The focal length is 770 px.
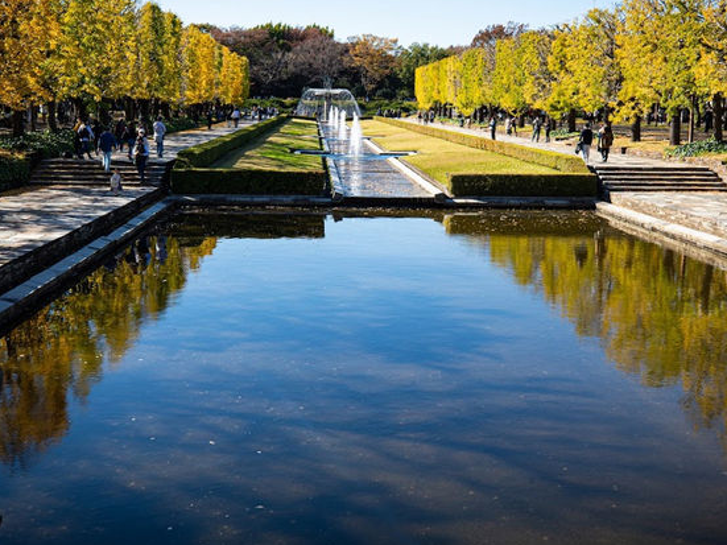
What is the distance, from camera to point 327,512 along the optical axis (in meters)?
6.91

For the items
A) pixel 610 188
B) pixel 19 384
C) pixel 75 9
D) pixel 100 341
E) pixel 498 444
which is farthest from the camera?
pixel 75 9

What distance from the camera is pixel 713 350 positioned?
1167 cm

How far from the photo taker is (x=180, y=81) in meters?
58.6

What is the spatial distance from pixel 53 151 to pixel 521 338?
24.7 metres

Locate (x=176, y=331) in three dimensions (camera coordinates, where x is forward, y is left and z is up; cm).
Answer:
(1234, 298, -94)

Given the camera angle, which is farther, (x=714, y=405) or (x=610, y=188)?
(x=610, y=188)

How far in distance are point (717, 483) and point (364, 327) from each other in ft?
20.5

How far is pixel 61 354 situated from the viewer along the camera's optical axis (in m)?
11.3

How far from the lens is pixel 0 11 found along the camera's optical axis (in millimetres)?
28193

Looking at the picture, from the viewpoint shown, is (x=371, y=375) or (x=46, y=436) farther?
(x=371, y=375)

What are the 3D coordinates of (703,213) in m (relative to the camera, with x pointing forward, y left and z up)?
(23.14, -10.30, 1.80)

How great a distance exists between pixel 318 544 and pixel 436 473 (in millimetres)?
1682

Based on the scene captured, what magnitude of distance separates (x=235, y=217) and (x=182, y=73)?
38.3 metres

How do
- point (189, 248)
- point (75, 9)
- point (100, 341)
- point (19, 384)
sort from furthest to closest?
point (75, 9)
point (189, 248)
point (100, 341)
point (19, 384)

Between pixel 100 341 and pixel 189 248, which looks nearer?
pixel 100 341

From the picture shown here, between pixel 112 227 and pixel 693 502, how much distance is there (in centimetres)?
1753

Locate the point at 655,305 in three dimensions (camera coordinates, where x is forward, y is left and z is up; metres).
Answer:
(14.22, -5.41, -0.61)

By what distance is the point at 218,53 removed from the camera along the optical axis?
76722mm

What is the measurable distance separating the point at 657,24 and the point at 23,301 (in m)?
36.5

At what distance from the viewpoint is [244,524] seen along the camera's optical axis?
265 inches

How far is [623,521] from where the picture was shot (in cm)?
680

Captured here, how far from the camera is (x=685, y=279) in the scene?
16.6m
